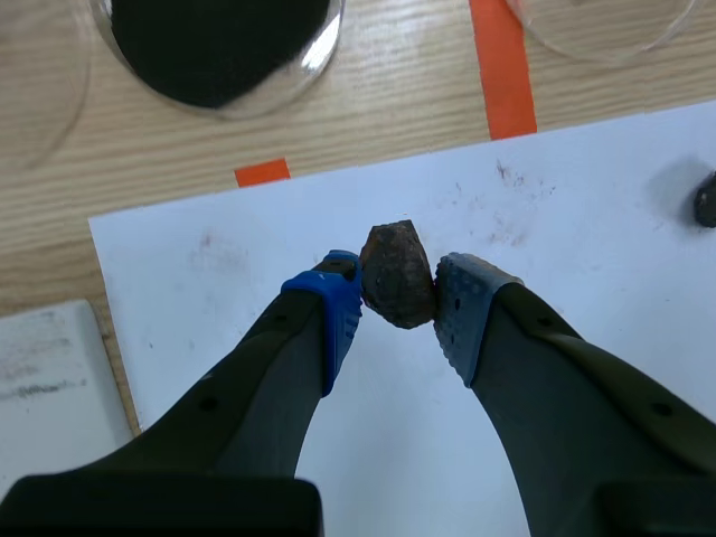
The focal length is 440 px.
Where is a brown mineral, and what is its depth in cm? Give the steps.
Position in the image: (397, 275)
Edges: (384, 225), (405, 328)
Apparent span = sqrt((405 - 384)^2 + (328 - 225)^2) = 105 px
True span ≈ 3.3 cm
Distance = focal length * true span / apparent span = 440 * 3.3 / 105 = 13.8 cm
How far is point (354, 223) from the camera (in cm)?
17.6
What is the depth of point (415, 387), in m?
0.184
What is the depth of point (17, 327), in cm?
15.8
